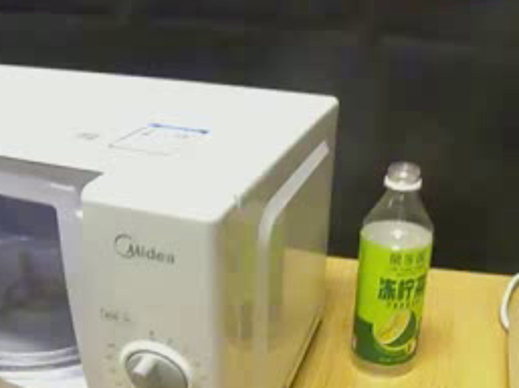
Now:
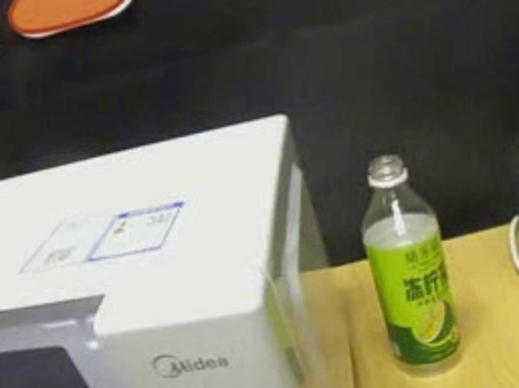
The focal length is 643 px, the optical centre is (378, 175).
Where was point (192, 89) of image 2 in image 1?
[270, 55]
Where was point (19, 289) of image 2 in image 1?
[40, 149]
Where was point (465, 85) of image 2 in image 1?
[516, 137]
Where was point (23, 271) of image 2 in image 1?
[51, 138]
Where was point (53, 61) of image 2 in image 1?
out of view
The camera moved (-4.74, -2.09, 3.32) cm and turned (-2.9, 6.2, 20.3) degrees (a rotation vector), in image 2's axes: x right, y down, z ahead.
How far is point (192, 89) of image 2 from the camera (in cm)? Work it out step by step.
Match in image 1: (270, 55)
Lens distortion: too large to triangulate
Depth ≈ 66.0 cm
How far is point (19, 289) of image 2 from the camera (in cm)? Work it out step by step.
Match in image 1: (40, 149)
Lens distortion: too large to triangulate
Depth ≈ 28.2 cm
